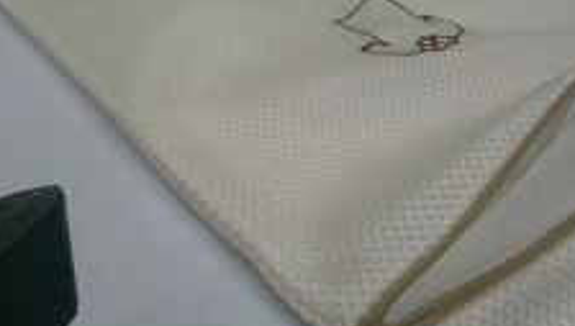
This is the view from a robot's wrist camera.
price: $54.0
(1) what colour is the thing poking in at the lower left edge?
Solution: it's a very dark, almost black green.
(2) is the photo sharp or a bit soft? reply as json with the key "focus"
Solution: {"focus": "a bit soft"}
(3) Does the spot at (522,16) fall at a range of less than 10 cm from the camera? Yes or no?
Solution: No
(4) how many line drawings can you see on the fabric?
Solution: there's one, partly cut off at the top.
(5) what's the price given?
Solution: 54.0 dollars
(6) Where along the depth axis is the spot at (545,180), counting from the camera?
Solution: 21.8 cm
(7) how far is the spot at (545,263) from the spot at (545,180) in real life
Solution: 4.6 cm
(8) Straight-line distance, the spot at (522,16) to the spot at (388,65)?
Solution: 10.4 cm
